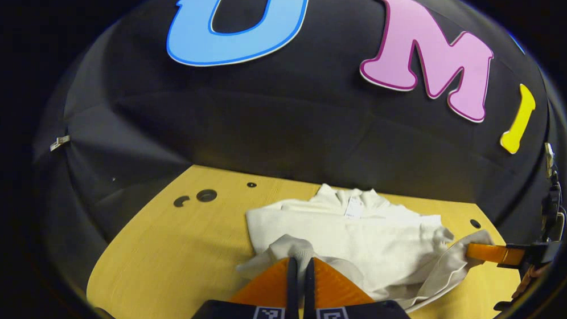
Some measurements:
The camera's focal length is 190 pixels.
* **depth of pixel <324, 78> (m):** 0.288
* **greater camera distance (pixel <172, 160>, pixel <329, 198>):** pixel <172, 160>
* **straight-line distance pixel <185, 140> to pixel <245, 54> (m):** 0.292
* **closer one (pixel <245, 54>, pixel <185, 140>):** pixel <245, 54>
* **pixel <308, 110> depth (m):** 0.334
